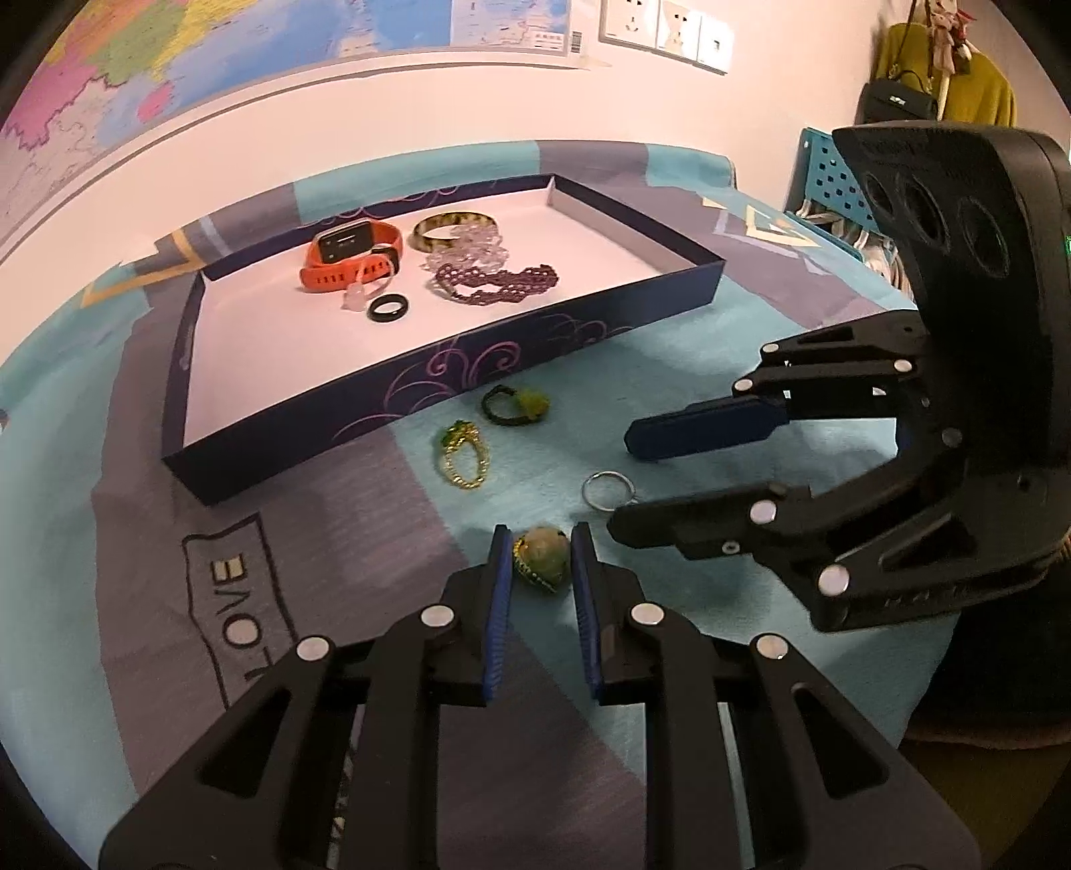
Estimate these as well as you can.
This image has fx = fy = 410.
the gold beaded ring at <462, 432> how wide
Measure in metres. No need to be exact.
~0.02 m
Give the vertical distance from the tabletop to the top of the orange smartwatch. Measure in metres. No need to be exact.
~0.02 m
